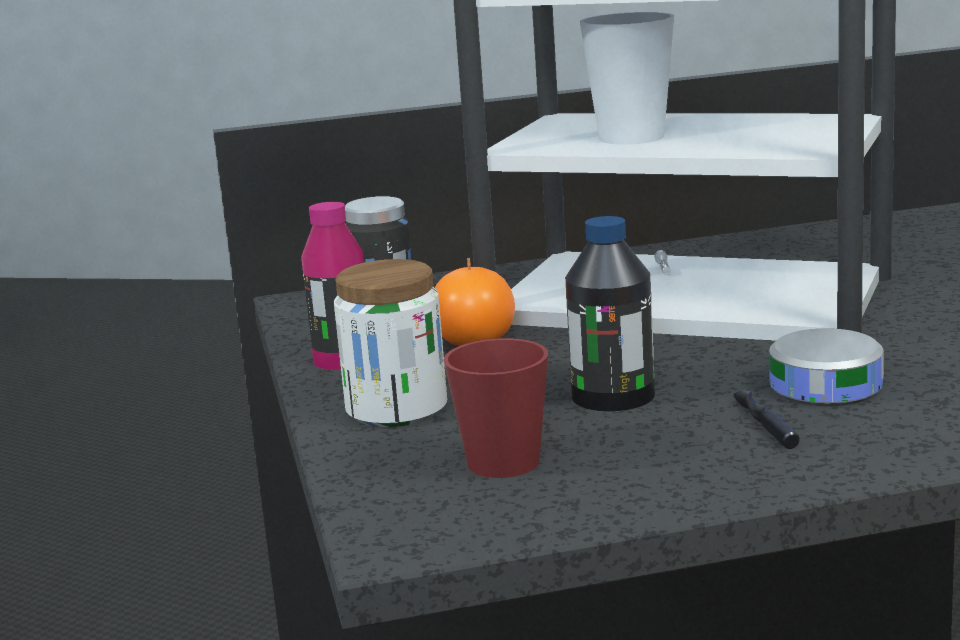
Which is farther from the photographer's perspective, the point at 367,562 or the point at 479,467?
the point at 479,467

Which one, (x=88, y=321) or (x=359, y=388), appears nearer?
(x=359, y=388)

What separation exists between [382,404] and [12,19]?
13.483 feet

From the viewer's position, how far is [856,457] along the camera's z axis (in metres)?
1.005

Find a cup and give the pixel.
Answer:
(629, 74)

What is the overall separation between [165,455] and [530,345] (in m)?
2.606

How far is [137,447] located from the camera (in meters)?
3.560

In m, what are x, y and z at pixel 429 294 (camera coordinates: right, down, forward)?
(-0.038, -0.019, 1.106)

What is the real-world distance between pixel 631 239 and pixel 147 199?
132.12 inches

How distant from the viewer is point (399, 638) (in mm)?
1896

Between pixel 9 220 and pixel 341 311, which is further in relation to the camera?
pixel 9 220

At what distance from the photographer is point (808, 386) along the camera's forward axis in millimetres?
1090

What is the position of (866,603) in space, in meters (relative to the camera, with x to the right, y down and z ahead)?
(0.540, 0.396, 2.046)

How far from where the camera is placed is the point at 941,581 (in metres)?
2.065

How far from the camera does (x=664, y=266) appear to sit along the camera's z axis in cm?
138.6

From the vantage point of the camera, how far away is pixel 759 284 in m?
1.344

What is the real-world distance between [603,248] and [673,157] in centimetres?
16.9

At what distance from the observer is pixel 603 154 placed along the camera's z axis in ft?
4.115
